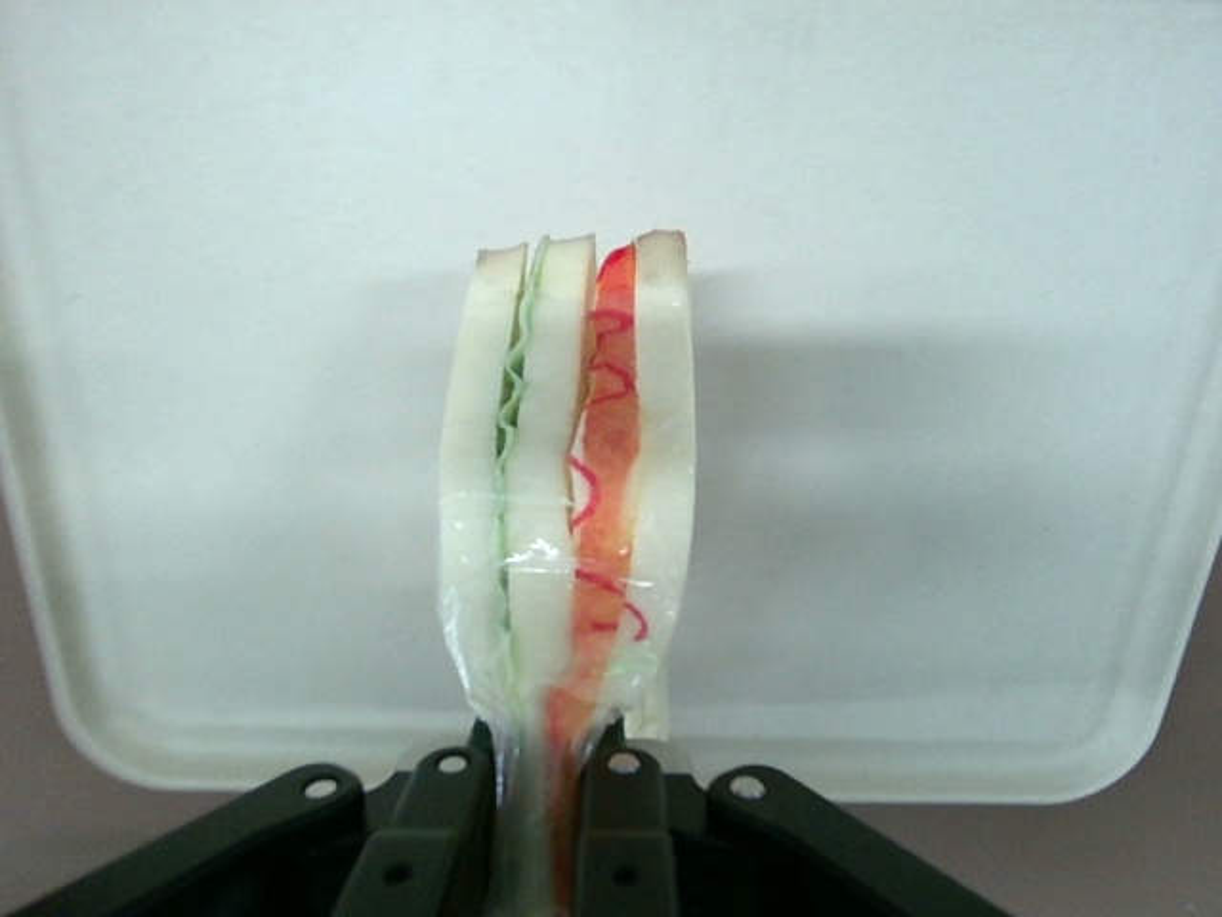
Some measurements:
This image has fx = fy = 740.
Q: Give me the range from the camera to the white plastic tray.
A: 8.5 inches
